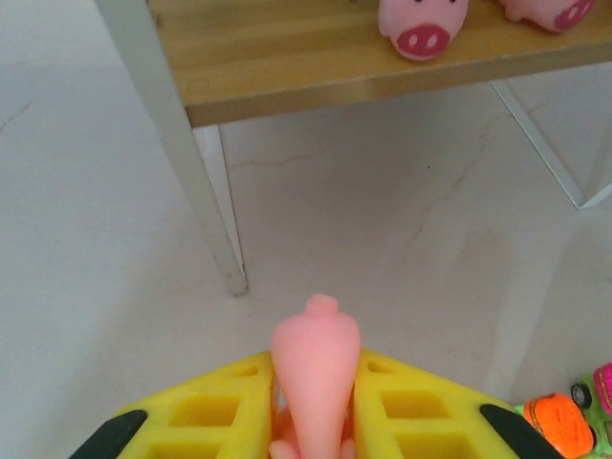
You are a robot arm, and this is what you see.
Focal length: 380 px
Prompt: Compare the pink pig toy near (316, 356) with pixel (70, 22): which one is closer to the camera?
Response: The pink pig toy near (316, 356).

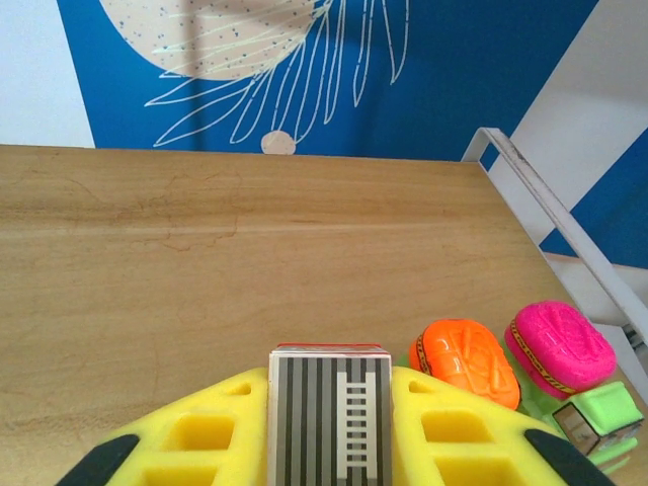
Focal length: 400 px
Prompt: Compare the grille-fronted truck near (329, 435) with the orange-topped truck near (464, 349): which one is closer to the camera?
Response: The grille-fronted truck.

